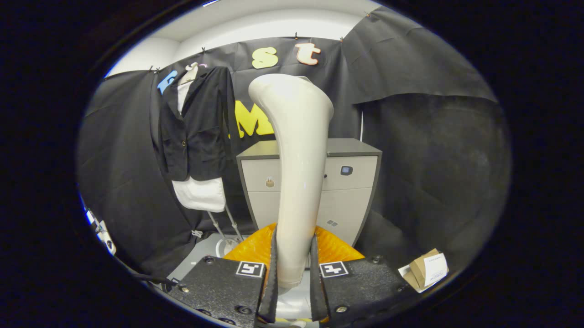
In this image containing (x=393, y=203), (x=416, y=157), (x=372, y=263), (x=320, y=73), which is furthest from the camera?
(x=320, y=73)

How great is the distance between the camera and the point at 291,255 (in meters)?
0.09

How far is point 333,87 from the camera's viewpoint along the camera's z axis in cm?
69.1

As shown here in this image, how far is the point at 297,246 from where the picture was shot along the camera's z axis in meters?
0.09

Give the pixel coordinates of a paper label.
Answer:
[430,269]

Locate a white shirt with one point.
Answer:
(201, 193)

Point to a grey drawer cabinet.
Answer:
(349,182)

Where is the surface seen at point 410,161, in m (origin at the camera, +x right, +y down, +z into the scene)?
(0.418, -0.021, 0.414)

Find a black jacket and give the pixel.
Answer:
(196,125)

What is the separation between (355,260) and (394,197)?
21.49 inches

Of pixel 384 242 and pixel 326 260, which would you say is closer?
pixel 326 260

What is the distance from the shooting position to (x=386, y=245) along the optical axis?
43.1 centimetres

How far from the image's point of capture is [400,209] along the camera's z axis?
1.431 feet

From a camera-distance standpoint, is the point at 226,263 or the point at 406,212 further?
the point at 406,212

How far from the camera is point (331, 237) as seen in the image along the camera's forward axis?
0.11m

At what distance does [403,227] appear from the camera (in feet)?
1.35

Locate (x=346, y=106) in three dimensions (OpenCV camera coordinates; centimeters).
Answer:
(27.4, -37.3, 70.6)

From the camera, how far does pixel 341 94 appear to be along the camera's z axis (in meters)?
0.69

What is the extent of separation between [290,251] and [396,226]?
58.4 cm

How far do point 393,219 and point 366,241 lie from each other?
152mm

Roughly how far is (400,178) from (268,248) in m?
0.56

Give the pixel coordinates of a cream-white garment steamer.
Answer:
(296, 154)
